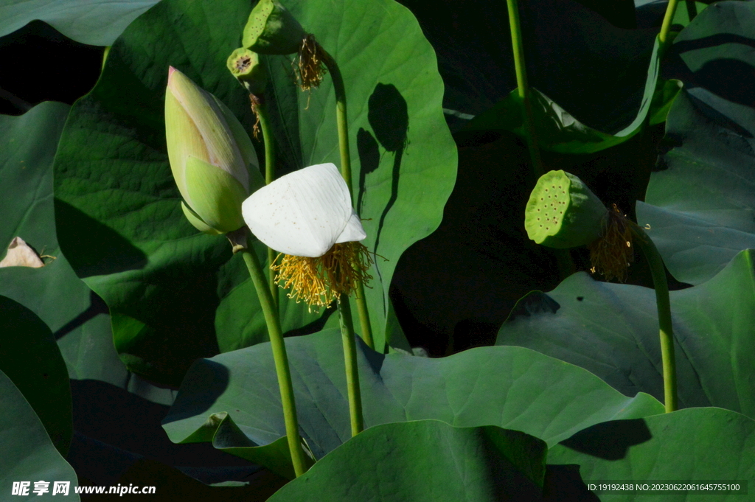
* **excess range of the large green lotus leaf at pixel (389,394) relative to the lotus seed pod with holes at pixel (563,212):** 159mm
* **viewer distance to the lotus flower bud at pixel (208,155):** 521mm
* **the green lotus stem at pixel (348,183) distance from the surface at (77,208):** 250mm
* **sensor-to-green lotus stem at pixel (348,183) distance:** 649mm
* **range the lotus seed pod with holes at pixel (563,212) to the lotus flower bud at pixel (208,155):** 208mm
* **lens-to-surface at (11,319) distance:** 674mm
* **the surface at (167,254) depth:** 772mm
